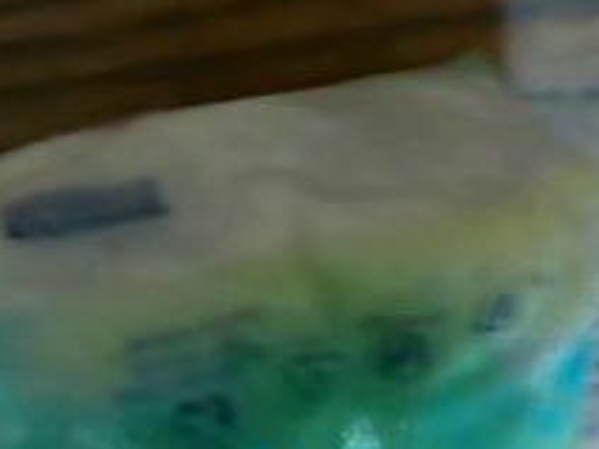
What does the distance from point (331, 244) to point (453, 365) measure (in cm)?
1.5

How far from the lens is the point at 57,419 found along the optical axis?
0.240ft

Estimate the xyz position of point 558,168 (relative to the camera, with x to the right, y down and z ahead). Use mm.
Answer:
(22, -5, 86)

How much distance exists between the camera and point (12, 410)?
0.075 metres

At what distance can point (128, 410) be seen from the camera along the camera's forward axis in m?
0.073

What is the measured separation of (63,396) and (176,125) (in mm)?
27

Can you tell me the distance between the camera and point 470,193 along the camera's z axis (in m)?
0.079

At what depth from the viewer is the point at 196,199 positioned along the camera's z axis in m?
0.078

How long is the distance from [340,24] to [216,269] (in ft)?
0.085

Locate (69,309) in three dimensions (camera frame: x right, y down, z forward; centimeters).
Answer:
(-1.9, 0.7, 7.3)

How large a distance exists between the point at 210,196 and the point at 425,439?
28 mm

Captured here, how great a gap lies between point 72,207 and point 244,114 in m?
0.018

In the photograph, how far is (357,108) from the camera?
85mm

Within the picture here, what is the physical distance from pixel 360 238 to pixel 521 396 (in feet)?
0.071

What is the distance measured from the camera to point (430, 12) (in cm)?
8.4

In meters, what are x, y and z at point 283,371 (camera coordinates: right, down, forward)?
(-0.001, 0.012, 0.075)

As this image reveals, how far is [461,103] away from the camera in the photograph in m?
0.086

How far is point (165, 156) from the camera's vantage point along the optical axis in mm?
81
